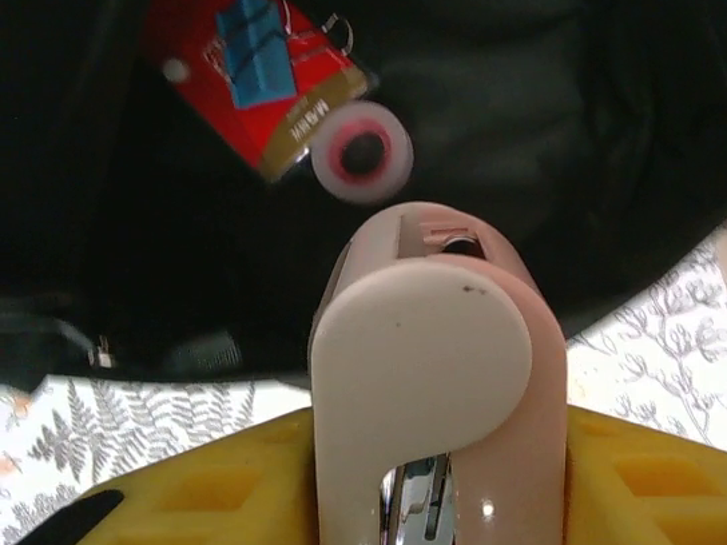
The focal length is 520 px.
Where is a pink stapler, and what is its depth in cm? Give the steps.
Pixel: (437, 361)
Opposite edges: (312, 377), (565, 377)
Size in the image = 565 - 312 = 253 px
True size ≈ 3.4 cm
Depth = focal length × true size / size in the image = 520 × 3.4 / 253 = 7.0 cm
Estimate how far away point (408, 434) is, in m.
0.069
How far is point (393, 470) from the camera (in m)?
0.071
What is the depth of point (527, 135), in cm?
26.0
